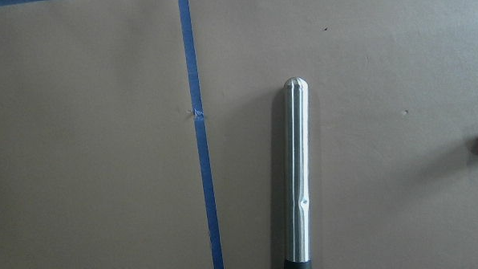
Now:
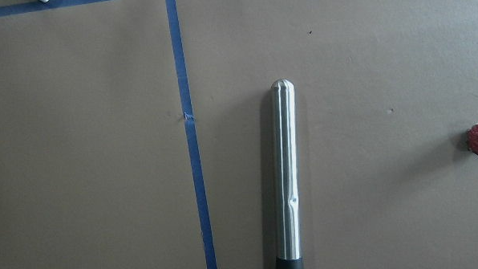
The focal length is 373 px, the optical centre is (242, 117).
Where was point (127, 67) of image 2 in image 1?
[137, 61]
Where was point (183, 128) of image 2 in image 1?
[192, 125]
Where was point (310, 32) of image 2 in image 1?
[326, 29]
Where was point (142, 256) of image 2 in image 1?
[148, 254]
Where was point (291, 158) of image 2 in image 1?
[303, 159]
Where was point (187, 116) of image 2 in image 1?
[196, 112]
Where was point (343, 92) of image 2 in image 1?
[358, 92]
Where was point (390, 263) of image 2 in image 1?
[400, 267]
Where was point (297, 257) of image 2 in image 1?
[306, 259]
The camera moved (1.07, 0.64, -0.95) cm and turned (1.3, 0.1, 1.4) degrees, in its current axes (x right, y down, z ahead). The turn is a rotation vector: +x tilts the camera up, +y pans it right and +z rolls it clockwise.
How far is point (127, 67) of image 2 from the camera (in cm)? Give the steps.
In image 1: (137, 61)
Lens distortion: small
Without the rotation = (137, 61) rotated by (-1.3, -0.1, -1.4) degrees = (135, 72)
Disparity in x = 135 − 127 = 8 px, too small to triangulate
Depth by eye ≈ 37.6 cm
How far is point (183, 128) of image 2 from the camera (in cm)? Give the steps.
In image 1: (192, 125)
Lens distortion: small
Without the rotation = (192, 125) rotated by (-1.3, -0.1, -1.4) degrees = (192, 135)
Disparity in x = 192 − 183 = 9 px, too small to triangulate
Depth by eye ≈ 37.7 cm
